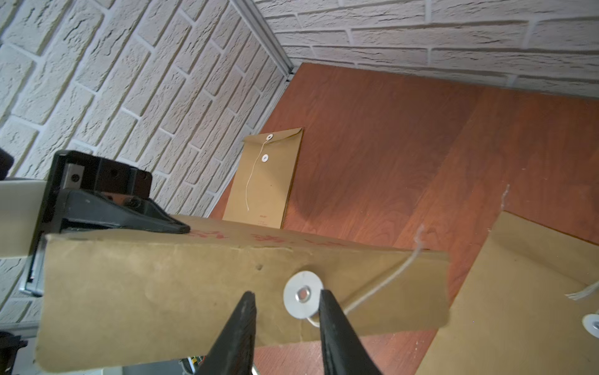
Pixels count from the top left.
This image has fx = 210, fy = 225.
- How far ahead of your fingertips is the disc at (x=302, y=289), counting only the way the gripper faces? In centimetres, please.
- About 3.0 centimetres.
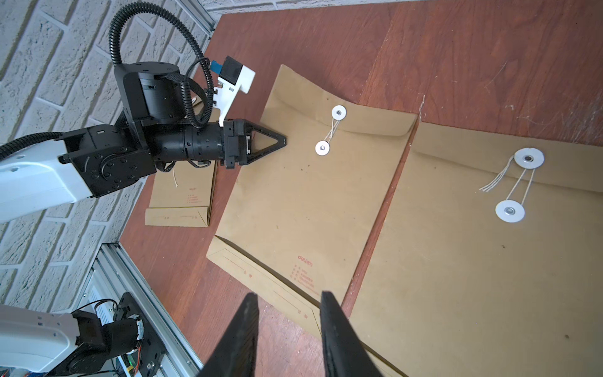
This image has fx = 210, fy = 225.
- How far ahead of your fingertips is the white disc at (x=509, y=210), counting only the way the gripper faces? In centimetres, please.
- About 14.1 centimetres.
